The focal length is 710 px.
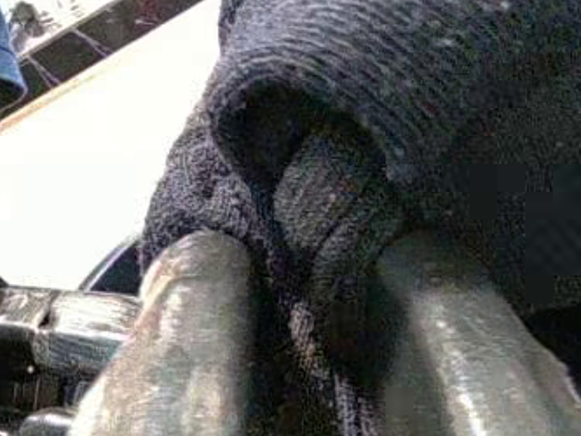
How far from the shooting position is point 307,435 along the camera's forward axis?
88mm

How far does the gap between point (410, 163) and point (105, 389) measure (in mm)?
39

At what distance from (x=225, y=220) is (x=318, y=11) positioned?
0.027 m

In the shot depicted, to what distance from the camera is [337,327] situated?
83 millimetres

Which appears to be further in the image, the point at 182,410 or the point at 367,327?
the point at 367,327

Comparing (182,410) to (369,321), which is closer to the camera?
(182,410)

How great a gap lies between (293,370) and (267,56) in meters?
0.038

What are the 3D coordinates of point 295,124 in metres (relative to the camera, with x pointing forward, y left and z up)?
(0.081, 0.000, 0.011)

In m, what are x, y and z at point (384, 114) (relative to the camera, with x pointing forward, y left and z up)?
(0.073, -0.010, 0.011)

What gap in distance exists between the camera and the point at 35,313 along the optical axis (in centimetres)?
13.8

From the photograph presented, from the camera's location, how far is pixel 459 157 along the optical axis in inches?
3.25

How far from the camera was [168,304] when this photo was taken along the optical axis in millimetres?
70

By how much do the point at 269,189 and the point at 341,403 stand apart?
2.7 centimetres

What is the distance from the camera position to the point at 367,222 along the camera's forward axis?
80 mm

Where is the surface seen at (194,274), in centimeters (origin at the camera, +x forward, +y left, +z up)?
(7.6, 1.1, -0.6)

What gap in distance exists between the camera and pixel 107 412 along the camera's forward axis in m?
0.059

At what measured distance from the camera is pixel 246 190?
0.084m

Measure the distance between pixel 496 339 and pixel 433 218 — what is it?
22 millimetres

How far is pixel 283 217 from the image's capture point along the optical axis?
0.082 metres

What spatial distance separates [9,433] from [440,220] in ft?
0.323

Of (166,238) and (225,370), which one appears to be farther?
(166,238)
